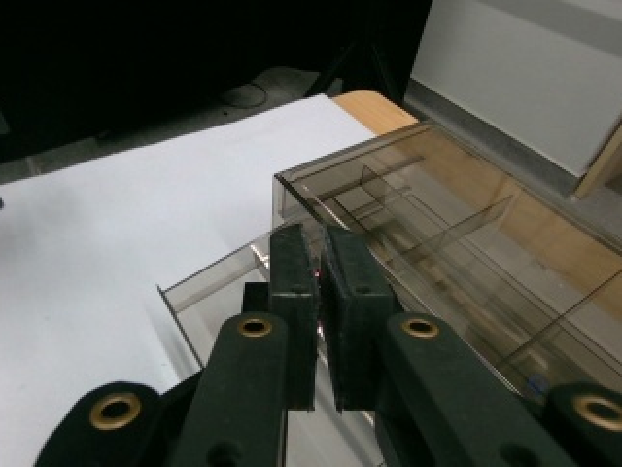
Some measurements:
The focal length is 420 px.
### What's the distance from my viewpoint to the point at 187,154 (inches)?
16.9 in

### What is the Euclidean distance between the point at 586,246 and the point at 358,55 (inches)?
49.3 in

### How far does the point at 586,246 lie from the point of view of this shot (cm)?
24.2 cm

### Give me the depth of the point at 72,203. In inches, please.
14.7 in

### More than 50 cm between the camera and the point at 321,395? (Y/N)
N

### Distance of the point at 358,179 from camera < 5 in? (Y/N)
N

